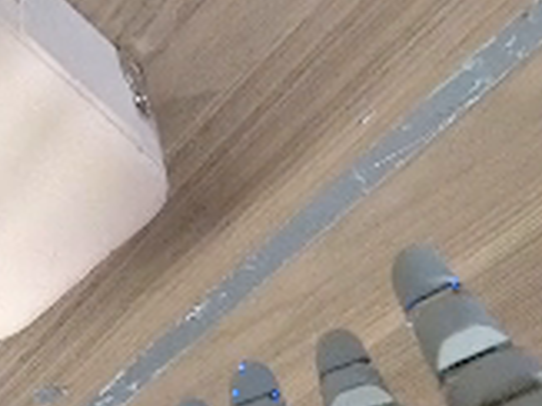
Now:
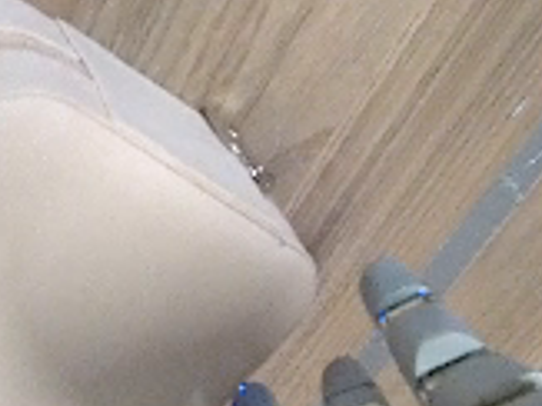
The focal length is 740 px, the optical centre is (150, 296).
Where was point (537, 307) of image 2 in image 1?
[376, 288]
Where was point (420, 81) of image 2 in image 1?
[289, 75]
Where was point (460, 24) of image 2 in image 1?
[324, 40]
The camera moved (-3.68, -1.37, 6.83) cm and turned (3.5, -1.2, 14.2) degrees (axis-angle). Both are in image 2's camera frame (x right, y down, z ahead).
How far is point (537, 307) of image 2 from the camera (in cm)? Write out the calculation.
In image 1: (376, 288)
Lens distortion: small
Corrected for the turn = (376, 288) rotated by (-3.5, 1.2, -14.2) degrees = (389, 275)
Disparity in x = 389 - 537 = -148 px
Pixels from centre = 389 - 150 = 239 px
Depth = (focal length × move right - pixels from centre × move ahead) / disparity = (740 × (-3.68) - 239 × 6.83) / (-148) = (-2723.2 - 1632.37) / (-148) = -4355.57 / (-148) = 29.4 cm
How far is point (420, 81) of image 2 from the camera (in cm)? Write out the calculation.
In image 1: (289, 75)
Lens distortion: small, but non-square pixels can throw off triangulation
Depth by eye ≈ 20.8 cm
